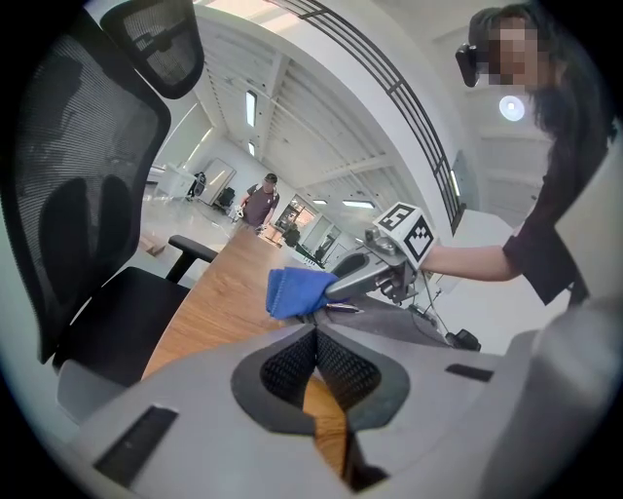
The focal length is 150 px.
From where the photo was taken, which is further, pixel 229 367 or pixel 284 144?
pixel 284 144

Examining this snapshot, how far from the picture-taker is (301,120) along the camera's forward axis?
84.79 inches

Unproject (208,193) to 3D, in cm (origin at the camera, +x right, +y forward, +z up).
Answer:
(-354.3, 413.5, 193.7)

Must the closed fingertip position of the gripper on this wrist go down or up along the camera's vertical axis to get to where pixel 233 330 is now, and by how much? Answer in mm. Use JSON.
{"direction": "down", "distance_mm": 48}

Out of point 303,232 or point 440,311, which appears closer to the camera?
point 440,311

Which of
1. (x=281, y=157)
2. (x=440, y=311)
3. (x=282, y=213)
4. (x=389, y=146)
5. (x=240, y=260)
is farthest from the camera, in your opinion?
(x=282, y=213)

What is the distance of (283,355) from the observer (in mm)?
69

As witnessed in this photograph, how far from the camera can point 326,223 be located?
5166 mm

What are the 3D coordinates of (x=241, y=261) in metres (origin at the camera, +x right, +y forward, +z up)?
(-0.185, 0.353, -0.027)

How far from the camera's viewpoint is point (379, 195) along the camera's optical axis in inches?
114.89

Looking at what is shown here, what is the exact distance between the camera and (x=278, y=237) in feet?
16.209

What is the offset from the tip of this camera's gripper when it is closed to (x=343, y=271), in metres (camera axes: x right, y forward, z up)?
(0.042, 0.143, 0.018)

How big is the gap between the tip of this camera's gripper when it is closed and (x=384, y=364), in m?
0.061

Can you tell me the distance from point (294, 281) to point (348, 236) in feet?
16.845

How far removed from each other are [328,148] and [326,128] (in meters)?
0.506

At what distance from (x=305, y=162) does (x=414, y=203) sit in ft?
9.300

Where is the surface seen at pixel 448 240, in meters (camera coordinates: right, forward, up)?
(2.846, 2.494, 0.232)

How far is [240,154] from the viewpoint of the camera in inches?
166.91

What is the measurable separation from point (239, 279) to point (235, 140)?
5.906 m

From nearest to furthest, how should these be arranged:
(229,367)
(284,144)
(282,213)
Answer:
(229,367)
(284,144)
(282,213)

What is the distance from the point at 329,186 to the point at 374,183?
1.594 meters

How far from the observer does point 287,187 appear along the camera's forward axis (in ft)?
15.971

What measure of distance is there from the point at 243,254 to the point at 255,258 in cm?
4.3

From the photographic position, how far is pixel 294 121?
230.3 centimetres

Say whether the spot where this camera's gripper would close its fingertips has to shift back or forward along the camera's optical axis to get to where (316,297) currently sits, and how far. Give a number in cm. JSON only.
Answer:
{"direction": "forward", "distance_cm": 9.2}

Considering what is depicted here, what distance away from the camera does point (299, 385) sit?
0.078 m

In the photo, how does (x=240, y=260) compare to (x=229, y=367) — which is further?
(x=240, y=260)
